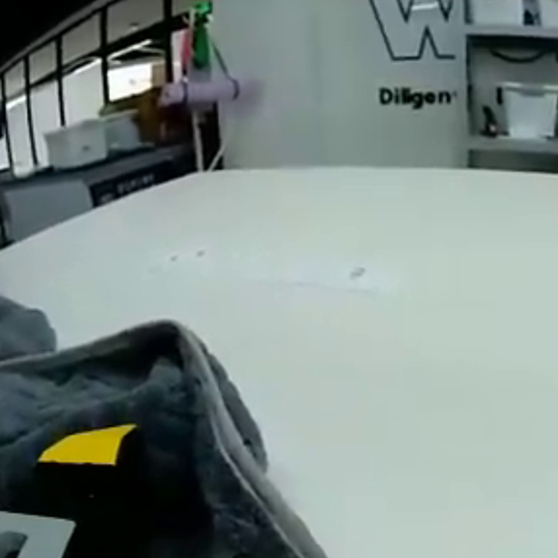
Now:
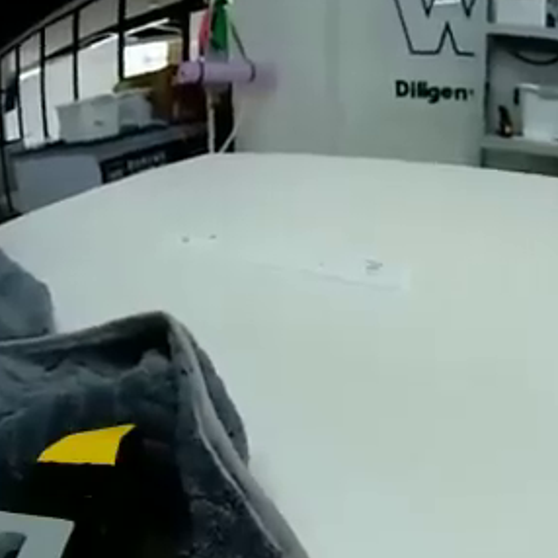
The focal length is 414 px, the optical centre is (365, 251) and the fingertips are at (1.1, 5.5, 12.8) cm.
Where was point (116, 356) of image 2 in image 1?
[127, 367]
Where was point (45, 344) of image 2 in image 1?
[56, 359]
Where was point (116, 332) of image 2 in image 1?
[125, 342]
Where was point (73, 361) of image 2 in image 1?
[84, 376]
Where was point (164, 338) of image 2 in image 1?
[175, 346]
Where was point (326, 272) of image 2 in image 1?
[319, 281]
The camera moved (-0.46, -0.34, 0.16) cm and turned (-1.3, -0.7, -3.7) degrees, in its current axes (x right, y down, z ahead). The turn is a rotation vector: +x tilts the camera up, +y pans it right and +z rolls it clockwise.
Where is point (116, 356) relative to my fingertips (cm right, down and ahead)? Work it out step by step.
Match in image 1: (127, 367)
Lens distortion: too large to triangulate
Depth: about 17.8 cm
Right of the camera: about -12.7 cm
Down from the camera: about 5.3 cm
From the fingertips = (right, down, depth) - fingertips = (-12.7, 5.3, 17.8) - (1.1, 5.5, 12.8) = (-13.8, -0.2, 5.0) cm
If I closed now, would that point be between the fingertips? no
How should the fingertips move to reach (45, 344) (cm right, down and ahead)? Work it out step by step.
Match in image 1: (56, 359)
Lens distortion: too large to triangulate
Depth: about 17.5 cm
Right of the camera: about -17.8 cm
Down from the camera: about 5.2 cm
From the fingertips = (right, down, depth) - fingertips = (-17.8, 5.2, 17.5) - (1.1, 5.5, 12.8) = (-18.9, -0.3, 4.7) cm
If I closed now, would that point be between the fingertips? no
